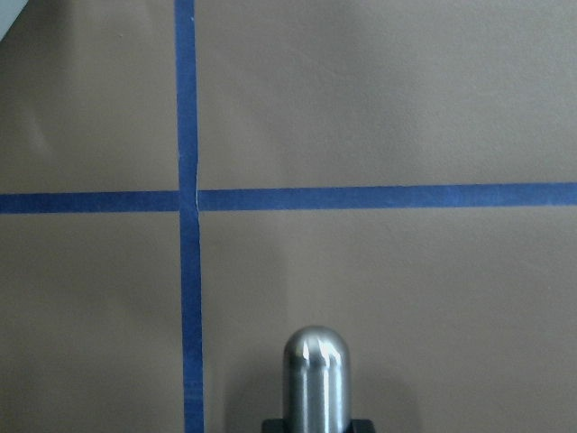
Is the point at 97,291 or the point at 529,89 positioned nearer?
the point at 529,89

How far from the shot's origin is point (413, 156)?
0.601 ft

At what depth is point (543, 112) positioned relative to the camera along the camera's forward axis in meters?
0.176

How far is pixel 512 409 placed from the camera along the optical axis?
7.12 inches

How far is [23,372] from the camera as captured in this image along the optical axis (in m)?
0.208

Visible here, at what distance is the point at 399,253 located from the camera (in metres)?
0.185

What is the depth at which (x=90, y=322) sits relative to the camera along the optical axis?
20.3 centimetres

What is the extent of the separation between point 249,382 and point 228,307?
0.036 meters

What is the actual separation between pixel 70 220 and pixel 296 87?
0.410ft

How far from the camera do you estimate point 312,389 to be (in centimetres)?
15.0

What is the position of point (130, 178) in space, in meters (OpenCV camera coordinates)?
(-0.075, -0.019, 0.199)

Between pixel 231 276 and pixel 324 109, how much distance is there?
0.285ft

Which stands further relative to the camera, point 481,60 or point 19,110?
point 19,110

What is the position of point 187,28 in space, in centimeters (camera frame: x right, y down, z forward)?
(-4.7, -8.8, 19.4)

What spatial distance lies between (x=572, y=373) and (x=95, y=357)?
0.217 metres

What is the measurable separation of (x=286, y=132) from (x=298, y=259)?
5.8cm

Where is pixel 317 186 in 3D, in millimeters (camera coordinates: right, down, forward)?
(13, -15, 189)

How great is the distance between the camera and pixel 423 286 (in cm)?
18.4

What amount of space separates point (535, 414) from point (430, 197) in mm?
104

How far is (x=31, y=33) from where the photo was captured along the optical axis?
203 mm

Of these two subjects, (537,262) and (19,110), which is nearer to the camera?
(537,262)
